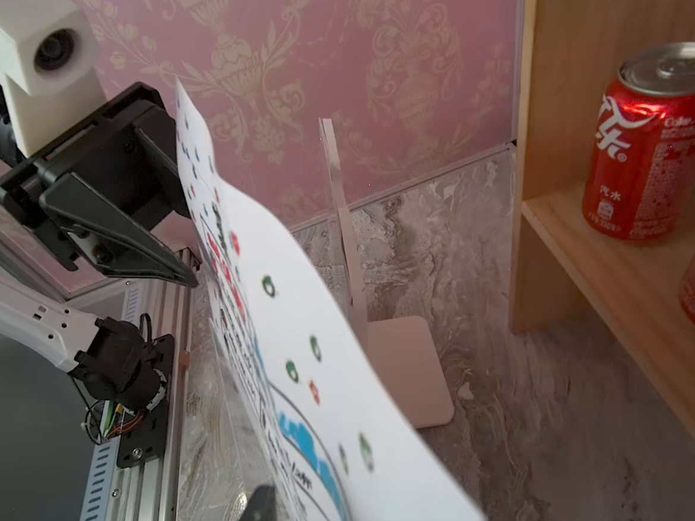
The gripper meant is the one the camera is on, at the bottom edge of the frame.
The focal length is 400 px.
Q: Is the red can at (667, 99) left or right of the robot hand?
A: right
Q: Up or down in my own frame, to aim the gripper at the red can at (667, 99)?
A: up
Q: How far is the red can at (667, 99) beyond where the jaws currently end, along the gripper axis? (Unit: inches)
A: 7.4 inches
